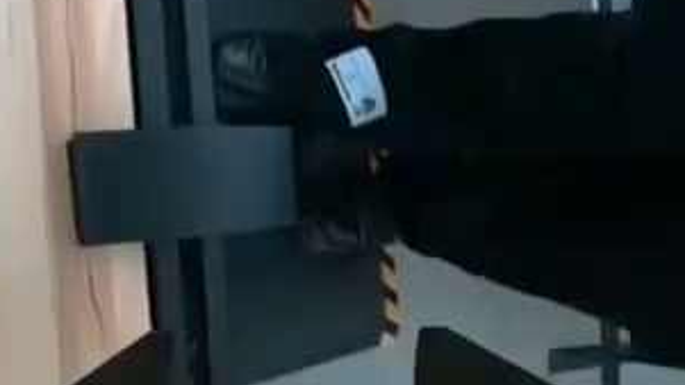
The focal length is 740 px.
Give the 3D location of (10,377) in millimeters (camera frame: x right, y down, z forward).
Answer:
(-72, 40, 149)

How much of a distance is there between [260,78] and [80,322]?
0.258 feet

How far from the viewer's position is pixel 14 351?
15.0 centimetres

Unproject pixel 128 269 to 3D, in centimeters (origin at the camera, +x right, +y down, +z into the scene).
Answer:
(-5.0, 1.8, 16.7)

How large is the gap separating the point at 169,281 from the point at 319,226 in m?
0.050

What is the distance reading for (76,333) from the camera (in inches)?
6.27

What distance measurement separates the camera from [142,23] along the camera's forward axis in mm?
172

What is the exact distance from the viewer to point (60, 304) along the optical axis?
0.157 meters

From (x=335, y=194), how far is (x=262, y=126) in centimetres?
3.6

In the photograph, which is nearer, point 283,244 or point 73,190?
point 73,190

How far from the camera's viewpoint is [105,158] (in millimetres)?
160

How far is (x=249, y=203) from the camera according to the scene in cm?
18.1

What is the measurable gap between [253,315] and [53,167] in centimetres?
6.5

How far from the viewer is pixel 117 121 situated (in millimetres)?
167

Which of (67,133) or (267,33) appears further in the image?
(267,33)

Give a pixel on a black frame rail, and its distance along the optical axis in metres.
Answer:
(196, 349), 0.177 metres

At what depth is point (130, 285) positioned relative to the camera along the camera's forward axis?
16.8 centimetres

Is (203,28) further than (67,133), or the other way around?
(203,28)
